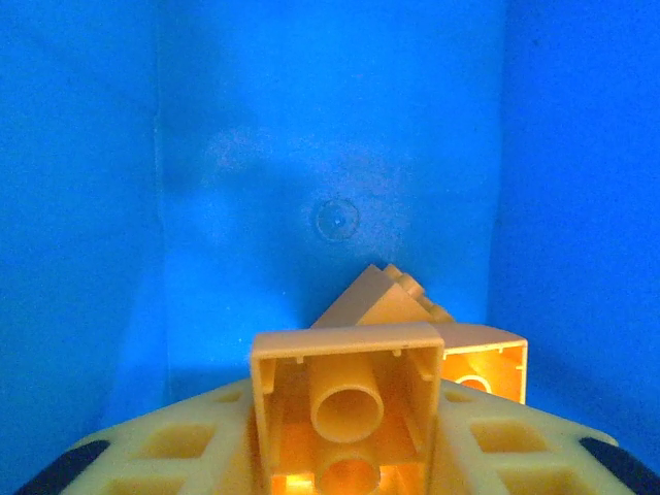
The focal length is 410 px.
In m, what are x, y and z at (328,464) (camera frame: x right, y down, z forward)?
(-0.001, 0.039, 0.072)

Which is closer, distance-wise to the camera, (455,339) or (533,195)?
(455,339)

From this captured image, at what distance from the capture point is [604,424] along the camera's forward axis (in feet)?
0.35

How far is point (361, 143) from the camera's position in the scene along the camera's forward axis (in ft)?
0.49

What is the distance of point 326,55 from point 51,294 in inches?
4.50

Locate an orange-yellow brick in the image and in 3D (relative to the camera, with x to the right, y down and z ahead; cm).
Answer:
[348,382], at (0.2, 2.3, 7.0)

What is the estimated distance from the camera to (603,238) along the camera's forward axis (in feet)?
0.35

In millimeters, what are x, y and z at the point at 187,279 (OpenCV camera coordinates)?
(-53, 11, 146)

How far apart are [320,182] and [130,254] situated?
6.8 cm

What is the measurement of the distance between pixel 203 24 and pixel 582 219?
134mm

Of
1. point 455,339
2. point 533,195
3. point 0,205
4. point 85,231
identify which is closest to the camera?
point 0,205

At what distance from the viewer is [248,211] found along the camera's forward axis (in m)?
0.15

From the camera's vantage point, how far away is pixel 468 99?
6.01 inches

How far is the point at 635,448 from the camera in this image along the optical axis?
0.10 m

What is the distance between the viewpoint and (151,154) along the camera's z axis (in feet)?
0.44

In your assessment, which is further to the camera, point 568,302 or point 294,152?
point 294,152

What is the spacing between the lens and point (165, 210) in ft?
0.46

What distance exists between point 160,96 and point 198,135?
0.058 ft
